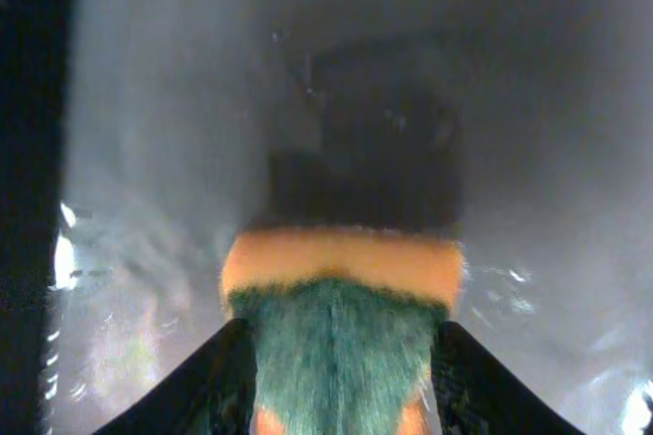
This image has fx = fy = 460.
**Question:** Please report the distance between the fingertips and the green sponge.
**Answer:** 11 millimeters

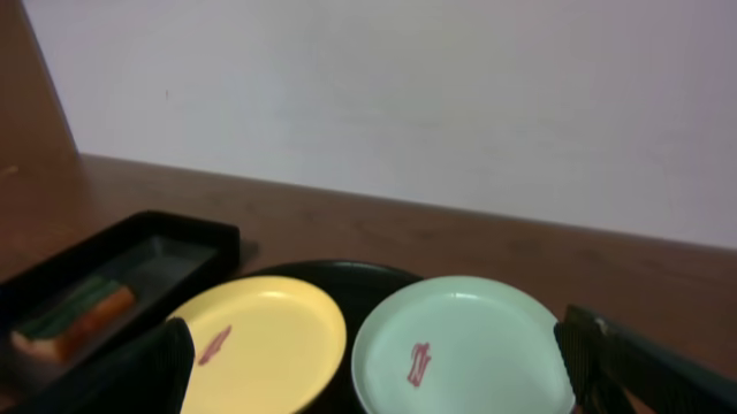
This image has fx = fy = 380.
**Question:** Please report the distance between the fingertips and the yellow plate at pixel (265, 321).
**Answer:** 327 millimeters

